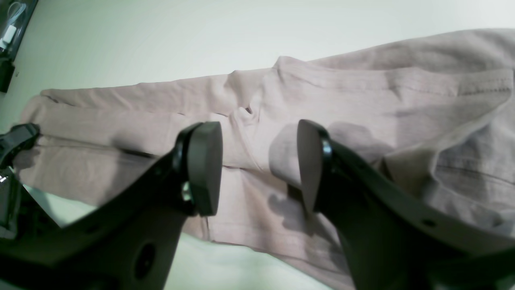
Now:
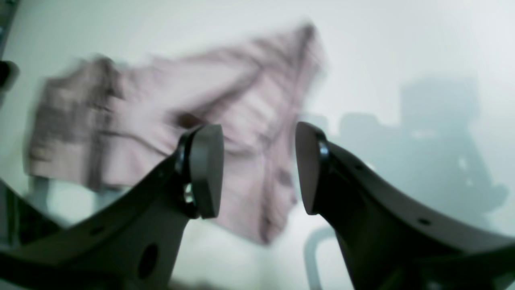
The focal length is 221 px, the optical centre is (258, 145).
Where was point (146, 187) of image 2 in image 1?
on the gripper
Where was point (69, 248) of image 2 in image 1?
on the gripper
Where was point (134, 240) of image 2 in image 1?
on the gripper
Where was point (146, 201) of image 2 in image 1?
on the gripper
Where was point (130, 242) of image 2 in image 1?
on the gripper
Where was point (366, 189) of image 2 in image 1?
on the gripper
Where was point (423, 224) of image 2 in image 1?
on the gripper
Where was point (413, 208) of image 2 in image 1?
on the gripper
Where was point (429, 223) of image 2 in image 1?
on the gripper
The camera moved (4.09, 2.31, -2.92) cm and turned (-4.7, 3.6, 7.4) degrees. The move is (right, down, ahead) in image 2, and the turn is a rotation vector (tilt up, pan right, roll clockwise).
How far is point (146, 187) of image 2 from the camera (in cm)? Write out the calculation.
Match in image 1: it moves with the camera, so can't triangulate
Estimated depth ~ 7.3 cm
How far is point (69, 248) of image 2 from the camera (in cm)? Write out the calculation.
Match in image 1: it moves with the camera, so can't triangulate
Estimated depth ~ 4.7 cm
